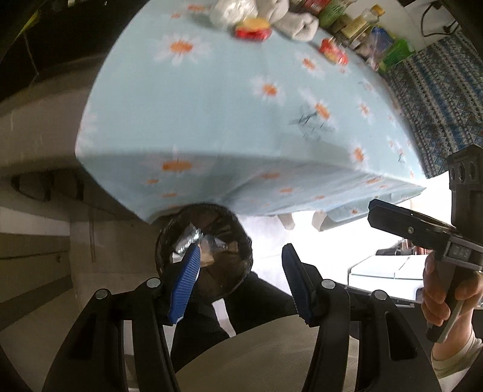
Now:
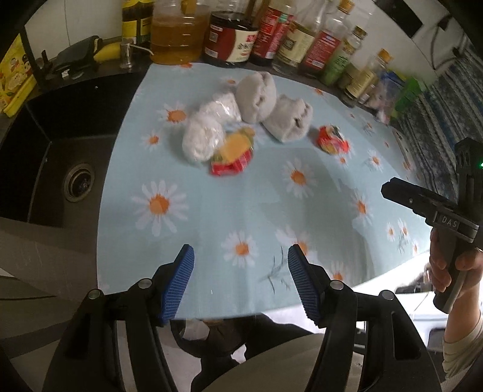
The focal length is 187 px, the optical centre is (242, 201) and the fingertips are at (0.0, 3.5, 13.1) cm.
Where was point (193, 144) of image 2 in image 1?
[225, 6]
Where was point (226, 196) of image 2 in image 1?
[249, 53]
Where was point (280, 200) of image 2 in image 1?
[297, 70]
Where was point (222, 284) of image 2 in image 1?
[251, 117]
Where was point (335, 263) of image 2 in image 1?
[353, 137]
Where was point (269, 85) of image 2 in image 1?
out of view
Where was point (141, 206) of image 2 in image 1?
[161, 46]
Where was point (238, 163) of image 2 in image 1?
[259, 34]
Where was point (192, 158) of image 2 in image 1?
[218, 20]
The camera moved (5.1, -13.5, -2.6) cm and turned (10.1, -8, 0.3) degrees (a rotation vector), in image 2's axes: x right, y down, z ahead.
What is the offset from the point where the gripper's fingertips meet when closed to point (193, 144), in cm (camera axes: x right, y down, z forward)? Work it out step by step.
In image 1: (225, 6)
Lens distortion: too large to triangulate
Depth by eye ≈ 18.7 cm
Right of the camera ≈ -5.2 cm
Down from the camera ≈ -6.0 cm
From the fingertips = (right, down, depth) - fingertips = (-5.2, -6.0, 18.7) - (0.0, 3.5, 13.1) = (-5.2, -9.5, 5.6) cm
Between the fingers? no
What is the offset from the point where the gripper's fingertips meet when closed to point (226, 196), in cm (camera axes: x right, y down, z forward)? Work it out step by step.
In image 1: (249, 53)
Lens distortion: too large to triangulate
Depth by eye ≈ 21.8 cm
Right of the camera = (x - centre x) × depth / focal length = (226 - 242) × 21.8 / 187 = -1.9 cm
Down from the camera = (y - centre y) × depth / focal length = (196 - 201) × 21.8 / 187 = -0.6 cm
From the fingertips = (right, down, depth) - fingertips = (-1.9, -0.6, 21.8) - (0.0, 3.5, 13.1) = (-1.9, -4.1, 8.7) cm
Between the fingers? no
